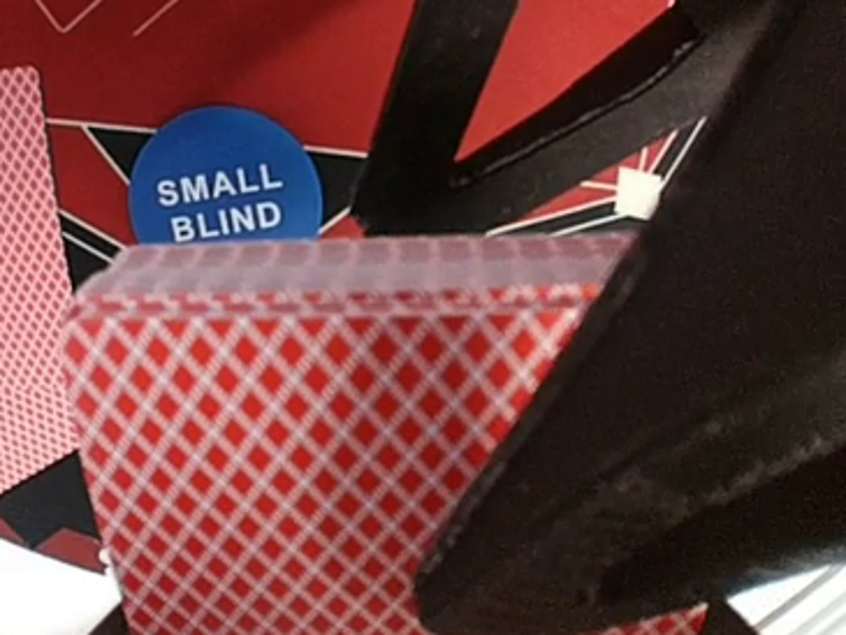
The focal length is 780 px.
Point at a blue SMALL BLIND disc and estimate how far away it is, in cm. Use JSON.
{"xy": [225, 184], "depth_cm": 18.8}
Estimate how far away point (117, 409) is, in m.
0.07
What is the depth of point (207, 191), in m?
0.19
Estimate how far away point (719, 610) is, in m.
0.07
